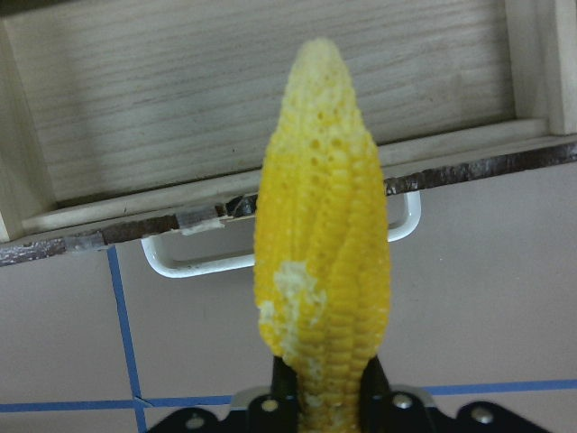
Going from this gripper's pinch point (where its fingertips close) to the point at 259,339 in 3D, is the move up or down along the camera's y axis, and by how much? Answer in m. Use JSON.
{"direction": "down", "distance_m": 0.065}

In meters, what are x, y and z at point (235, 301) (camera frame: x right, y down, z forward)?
(-0.055, 0.083, 0.415)

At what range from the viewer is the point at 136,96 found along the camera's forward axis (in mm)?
276

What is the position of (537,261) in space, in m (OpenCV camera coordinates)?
(0.226, 0.039, 0.383)

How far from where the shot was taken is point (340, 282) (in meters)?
0.12

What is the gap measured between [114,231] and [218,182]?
6.4 cm

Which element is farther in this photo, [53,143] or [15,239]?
[53,143]

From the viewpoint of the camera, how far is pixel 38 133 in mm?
286

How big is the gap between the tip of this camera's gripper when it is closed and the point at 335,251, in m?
0.06

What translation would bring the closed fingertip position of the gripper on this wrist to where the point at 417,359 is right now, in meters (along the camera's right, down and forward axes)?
(0.112, 0.081, 0.250)

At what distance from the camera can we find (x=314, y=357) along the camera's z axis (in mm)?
125

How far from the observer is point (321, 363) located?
0.12 m

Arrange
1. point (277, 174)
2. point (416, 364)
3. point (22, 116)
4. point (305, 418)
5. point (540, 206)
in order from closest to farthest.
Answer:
1. point (305, 418)
2. point (277, 174)
3. point (22, 116)
4. point (540, 206)
5. point (416, 364)

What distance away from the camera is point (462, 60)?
25.8 cm

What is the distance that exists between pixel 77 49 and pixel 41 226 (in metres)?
0.12

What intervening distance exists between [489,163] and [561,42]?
6.7 cm

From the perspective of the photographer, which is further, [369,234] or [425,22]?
[425,22]

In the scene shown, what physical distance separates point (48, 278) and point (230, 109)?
0.29 metres

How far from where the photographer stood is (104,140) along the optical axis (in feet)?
0.93

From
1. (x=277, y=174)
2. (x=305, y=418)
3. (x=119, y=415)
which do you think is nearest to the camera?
(x=305, y=418)

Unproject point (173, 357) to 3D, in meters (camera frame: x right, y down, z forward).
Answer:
(-0.121, 0.144, 0.432)

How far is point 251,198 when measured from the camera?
0.22 metres

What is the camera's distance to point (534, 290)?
388 mm

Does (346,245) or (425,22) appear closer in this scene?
(346,245)

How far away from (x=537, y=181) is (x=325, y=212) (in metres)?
0.33

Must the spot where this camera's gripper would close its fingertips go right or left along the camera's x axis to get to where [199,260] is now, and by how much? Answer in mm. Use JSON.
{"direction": "left", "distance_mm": 70}

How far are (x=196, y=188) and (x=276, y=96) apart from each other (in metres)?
0.08
